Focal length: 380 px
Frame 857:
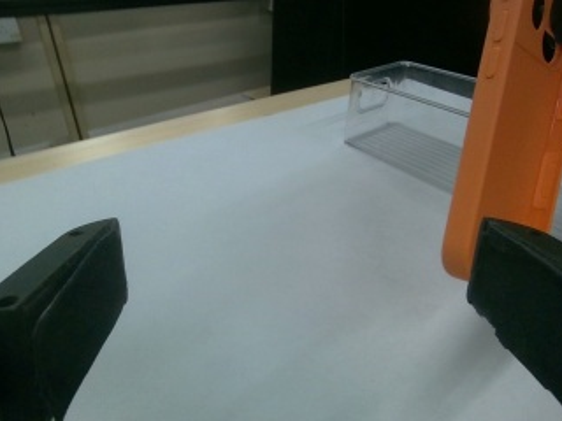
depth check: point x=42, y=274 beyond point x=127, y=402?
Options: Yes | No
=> No
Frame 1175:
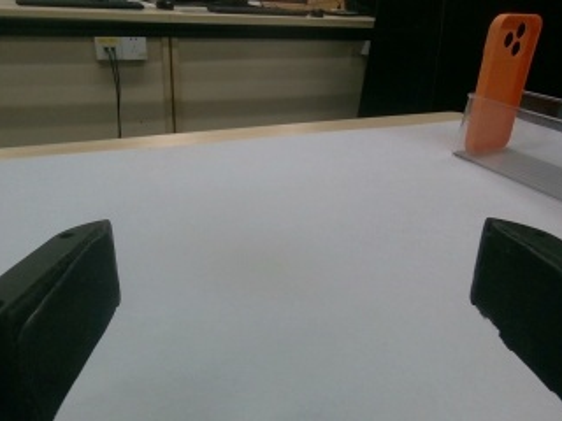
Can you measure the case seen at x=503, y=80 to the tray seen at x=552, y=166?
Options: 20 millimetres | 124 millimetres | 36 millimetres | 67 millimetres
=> 124 millimetres
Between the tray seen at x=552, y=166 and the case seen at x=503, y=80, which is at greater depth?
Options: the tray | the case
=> the case
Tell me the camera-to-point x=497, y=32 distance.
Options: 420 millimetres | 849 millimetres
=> 420 millimetres
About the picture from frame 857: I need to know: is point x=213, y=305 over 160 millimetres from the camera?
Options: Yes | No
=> Yes
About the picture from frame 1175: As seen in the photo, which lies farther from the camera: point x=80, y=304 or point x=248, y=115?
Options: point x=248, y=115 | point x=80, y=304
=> point x=248, y=115
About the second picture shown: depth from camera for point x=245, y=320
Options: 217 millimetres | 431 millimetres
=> 217 millimetres
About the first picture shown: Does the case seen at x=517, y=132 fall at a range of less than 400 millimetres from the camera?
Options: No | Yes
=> Yes
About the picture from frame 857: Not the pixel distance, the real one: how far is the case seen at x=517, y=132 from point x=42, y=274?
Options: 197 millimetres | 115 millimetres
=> 197 millimetres
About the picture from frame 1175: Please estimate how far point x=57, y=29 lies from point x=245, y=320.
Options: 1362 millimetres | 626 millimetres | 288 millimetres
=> 1362 millimetres
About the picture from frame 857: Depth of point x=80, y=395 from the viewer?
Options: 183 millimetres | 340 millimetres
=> 183 millimetres
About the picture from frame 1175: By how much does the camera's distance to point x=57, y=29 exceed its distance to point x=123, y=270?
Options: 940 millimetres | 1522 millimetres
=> 940 millimetres
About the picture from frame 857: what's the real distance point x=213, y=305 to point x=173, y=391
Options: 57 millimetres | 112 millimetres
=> 57 millimetres
